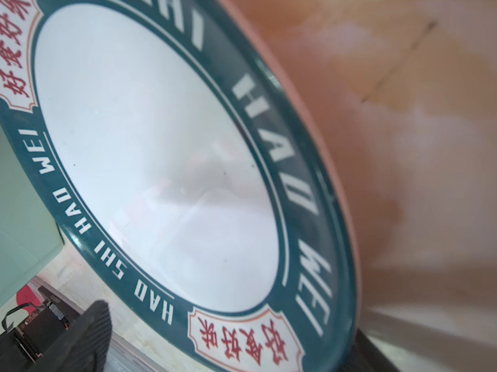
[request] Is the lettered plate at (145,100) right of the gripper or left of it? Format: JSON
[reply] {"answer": "left"}
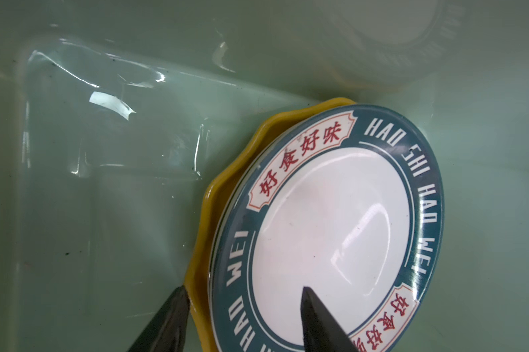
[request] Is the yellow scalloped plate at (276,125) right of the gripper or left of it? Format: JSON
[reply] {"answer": "right"}
